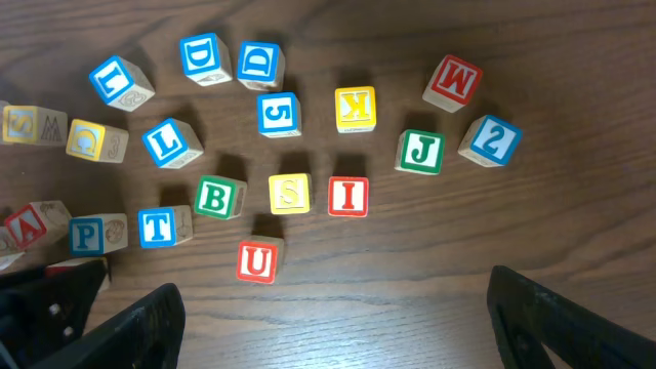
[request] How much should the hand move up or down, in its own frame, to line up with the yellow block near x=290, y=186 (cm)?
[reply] 3.8 cm down
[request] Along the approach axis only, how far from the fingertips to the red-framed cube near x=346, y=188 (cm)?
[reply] approx. 15.7 cm
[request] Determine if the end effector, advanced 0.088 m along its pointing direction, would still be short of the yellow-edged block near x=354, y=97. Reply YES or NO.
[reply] YES
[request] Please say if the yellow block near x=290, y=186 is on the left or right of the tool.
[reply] left
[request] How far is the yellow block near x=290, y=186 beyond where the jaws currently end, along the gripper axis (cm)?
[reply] approx. 16.1 cm
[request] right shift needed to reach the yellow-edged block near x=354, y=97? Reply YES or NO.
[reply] YES
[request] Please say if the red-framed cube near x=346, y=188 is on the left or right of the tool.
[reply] right
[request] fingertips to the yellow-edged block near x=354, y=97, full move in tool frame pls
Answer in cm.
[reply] 2.1 cm right, 2.5 cm up and 18.5 cm forward
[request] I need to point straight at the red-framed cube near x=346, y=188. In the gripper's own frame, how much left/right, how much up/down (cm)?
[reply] 1.6 cm right and 3.8 cm down
